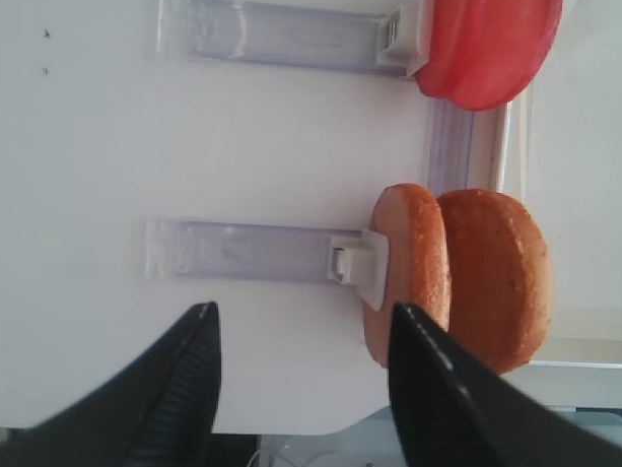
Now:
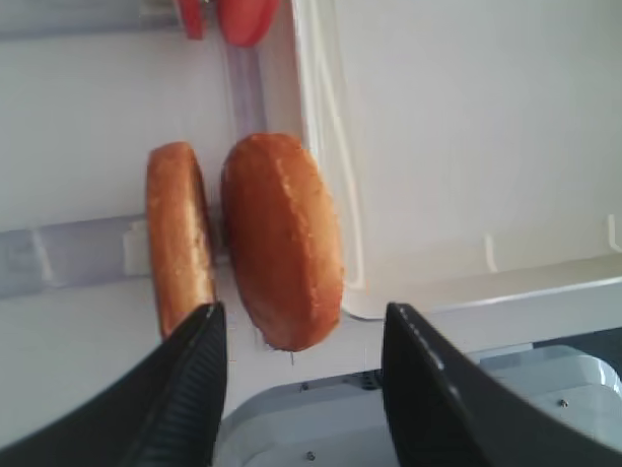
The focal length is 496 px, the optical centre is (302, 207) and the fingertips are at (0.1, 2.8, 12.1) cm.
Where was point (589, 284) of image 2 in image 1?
out of view
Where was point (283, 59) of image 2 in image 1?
[483, 120]
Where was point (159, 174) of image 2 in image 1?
[421, 214]
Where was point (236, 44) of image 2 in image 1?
[465, 107]
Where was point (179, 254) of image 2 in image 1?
[435, 284]
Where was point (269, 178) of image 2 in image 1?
[498, 232]
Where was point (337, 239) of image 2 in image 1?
[551, 296]
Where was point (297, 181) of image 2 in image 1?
[527, 241]
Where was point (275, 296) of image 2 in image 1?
[469, 329]
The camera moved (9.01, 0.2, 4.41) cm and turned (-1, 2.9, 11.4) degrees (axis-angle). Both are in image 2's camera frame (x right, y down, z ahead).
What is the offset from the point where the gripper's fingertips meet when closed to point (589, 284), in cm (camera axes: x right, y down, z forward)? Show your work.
In image 1: out of view, so can't triangulate
Depth ≈ 27.7 cm
Right of the camera ≈ 15.8 cm
Down from the camera ≈ 4.3 cm
From the fingertips = (right, down, depth) - fingertips = (15.8, 4.3, 27.7) - (0.1, 2.8, 12.1) = (15.7, 1.5, 15.6) cm
Between the fingers? no
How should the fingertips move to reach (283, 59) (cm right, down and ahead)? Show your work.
In image 1: (483, 120)
Lens distortion: small
Corrected for the turn = (483, 120) rotated by (1, -2.9, -11.4) degrees = (435, 81)
Disparity in x = 435 - 283 = 152 px
Pixels from centre = 435 - 302 = 133 px
Depth = (focal length × move right - pixels from centre × move ahead) / disparity = (496 × 9.01 - 133 × 4.41) / 152 = (4468.96 - 586.53) / 152 = 3882.43 / 152 = 25.5 cm
Right of the camera = (x - centre x) × depth / focal length = (283 - 302) × 25.5 / 496 = -1.0 cm
Down from the camera = (y - centre y) × depth / focal length = (59 - 207) × 25.5 / 496 = -7.6 cm
From the fingertips = (right, down, depth) - fingertips = (-1.0, -7.6, 25.5) - (0.1, 2.8, 12.1) = (-1.1, -10.4, 13.4) cm
Between the fingers? no
